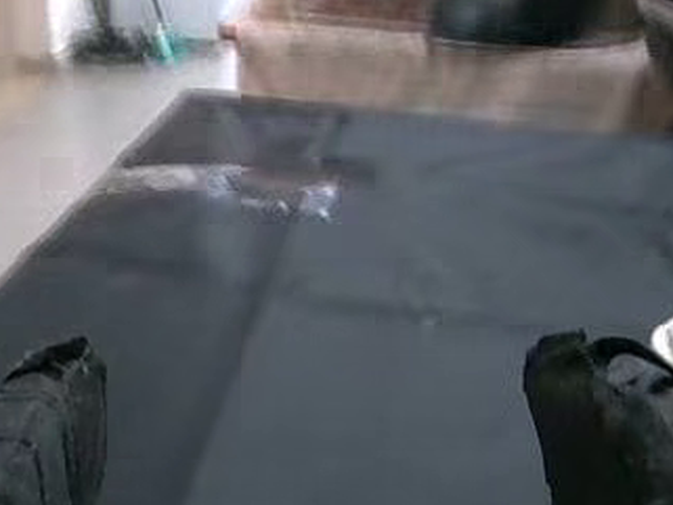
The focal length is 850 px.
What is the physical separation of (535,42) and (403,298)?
72.2cm

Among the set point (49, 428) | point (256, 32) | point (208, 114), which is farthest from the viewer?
point (256, 32)

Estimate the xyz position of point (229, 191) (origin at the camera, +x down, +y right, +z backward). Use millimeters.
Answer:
(-42, -74, -574)

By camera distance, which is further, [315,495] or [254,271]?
[254,271]

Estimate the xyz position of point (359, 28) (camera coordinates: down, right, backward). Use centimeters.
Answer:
(-28.8, 2.7, -110.2)

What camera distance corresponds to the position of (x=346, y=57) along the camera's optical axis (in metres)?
1.085

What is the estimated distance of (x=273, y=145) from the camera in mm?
663

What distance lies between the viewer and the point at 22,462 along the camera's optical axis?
2.77 inches

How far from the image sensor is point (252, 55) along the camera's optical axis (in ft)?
3.579

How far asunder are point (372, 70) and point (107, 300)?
725 millimetres

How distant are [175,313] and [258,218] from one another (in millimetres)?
126

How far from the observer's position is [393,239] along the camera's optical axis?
531mm

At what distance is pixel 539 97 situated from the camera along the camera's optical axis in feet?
3.566

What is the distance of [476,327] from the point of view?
446 mm

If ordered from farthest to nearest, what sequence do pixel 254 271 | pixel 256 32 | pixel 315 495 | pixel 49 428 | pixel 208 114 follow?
pixel 256 32, pixel 208 114, pixel 254 271, pixel 315 495, pixel 49 428

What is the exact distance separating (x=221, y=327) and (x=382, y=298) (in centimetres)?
9.4

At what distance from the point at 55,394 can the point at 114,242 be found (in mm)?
419

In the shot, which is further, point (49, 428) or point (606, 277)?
point (606, 277)

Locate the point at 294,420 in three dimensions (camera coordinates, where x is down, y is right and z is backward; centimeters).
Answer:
(7.2, -1.9, -36.1)

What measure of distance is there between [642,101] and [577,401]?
98.3 cm

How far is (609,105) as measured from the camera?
108.4cm

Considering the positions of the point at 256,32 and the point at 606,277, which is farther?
the point at 256,32

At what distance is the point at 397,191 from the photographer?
1.976ft
